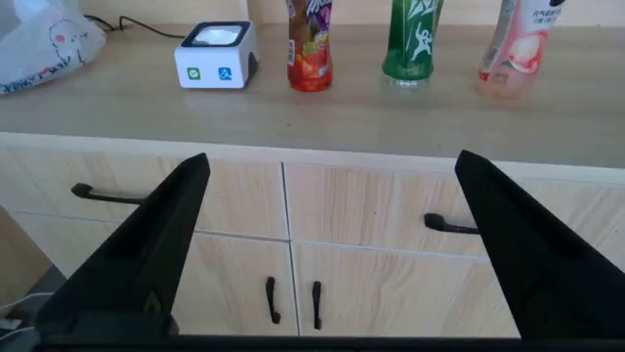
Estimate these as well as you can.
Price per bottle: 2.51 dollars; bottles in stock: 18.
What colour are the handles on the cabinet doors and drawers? The handles are black.
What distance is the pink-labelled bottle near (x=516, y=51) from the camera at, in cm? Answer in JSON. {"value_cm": 39.4}
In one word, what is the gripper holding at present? Nothing.
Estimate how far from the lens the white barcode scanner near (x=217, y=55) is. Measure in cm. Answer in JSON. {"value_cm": 44.8}
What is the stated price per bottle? The stated price is 2.51 dollars per bottle.
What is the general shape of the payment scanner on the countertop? The scanner is roughly box-shaped.
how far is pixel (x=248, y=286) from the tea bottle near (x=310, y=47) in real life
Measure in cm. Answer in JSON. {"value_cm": 42.1}
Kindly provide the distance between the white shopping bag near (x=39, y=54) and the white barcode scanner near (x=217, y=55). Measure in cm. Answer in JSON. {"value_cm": 30.3}
